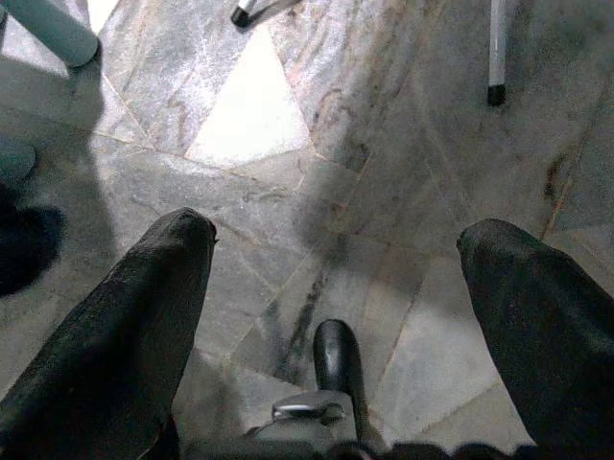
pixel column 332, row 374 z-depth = 56 cm
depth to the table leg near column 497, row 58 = 62 cm
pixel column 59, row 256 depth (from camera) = 69 cm
